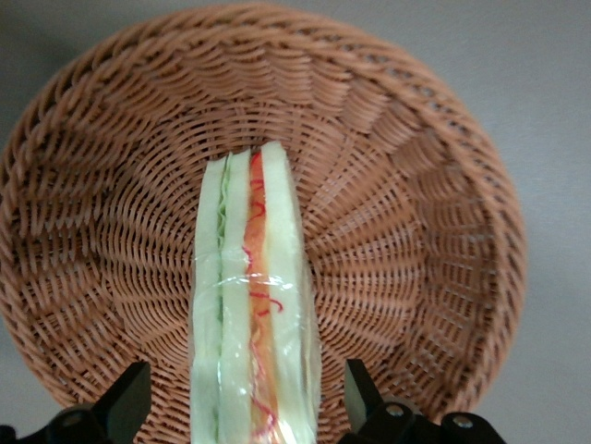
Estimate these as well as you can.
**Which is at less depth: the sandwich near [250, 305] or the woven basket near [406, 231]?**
The sandwich

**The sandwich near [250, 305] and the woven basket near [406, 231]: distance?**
4.6 in

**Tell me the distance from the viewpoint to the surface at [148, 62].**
6.5 in

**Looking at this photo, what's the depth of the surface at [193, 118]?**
8.1 in

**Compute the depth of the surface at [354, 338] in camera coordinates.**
9.8 in

